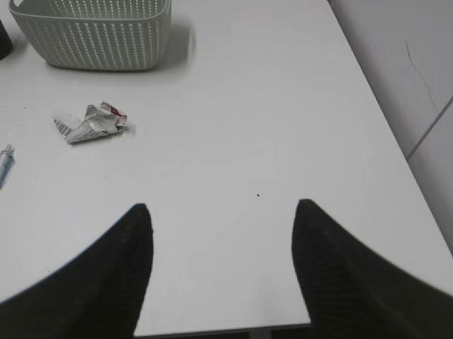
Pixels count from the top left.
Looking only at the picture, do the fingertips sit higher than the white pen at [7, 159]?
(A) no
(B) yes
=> A
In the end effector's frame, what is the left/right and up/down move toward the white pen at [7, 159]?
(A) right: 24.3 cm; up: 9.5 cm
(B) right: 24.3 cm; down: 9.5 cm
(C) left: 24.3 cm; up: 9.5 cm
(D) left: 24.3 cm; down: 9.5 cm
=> D
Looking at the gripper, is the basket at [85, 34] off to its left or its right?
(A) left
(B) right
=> A
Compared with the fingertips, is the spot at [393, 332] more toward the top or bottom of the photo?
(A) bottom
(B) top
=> A
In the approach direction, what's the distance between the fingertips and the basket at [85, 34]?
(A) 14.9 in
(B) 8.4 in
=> A
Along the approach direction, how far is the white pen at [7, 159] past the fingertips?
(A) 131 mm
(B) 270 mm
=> B
